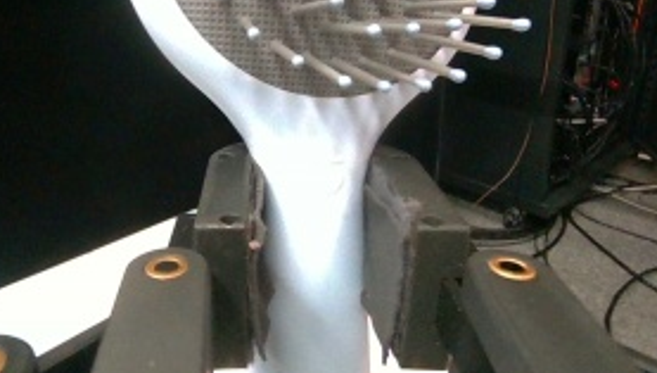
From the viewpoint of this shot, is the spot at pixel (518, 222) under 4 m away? Yes.
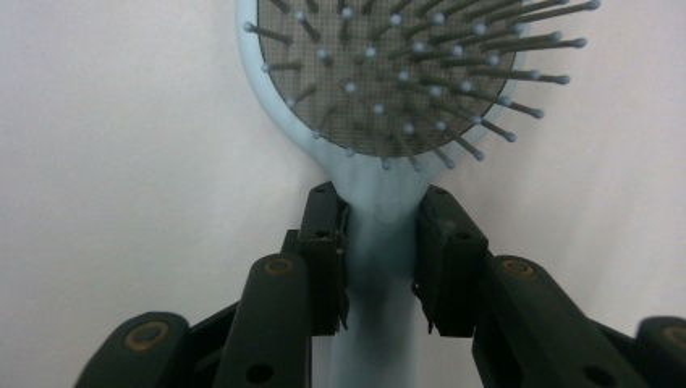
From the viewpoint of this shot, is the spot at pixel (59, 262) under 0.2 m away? Yes.
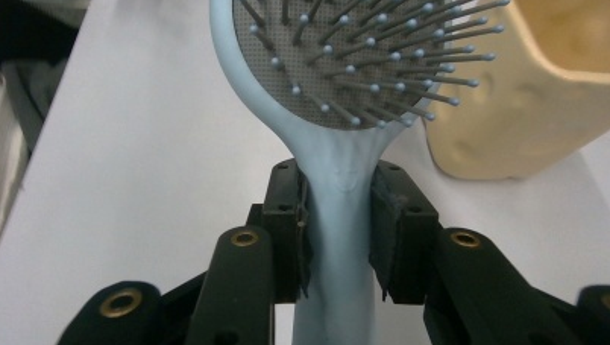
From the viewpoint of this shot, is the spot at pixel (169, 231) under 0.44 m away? Yes.
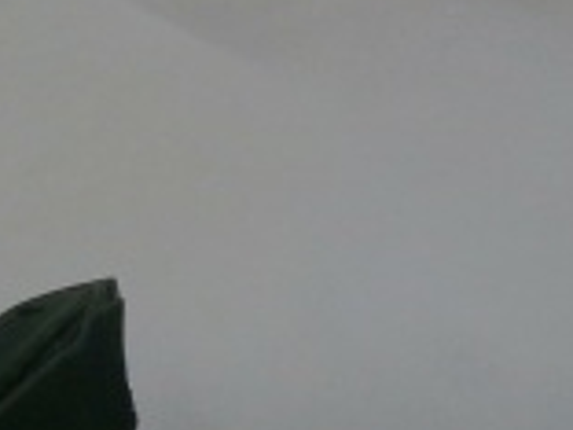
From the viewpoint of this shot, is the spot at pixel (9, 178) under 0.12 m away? No.
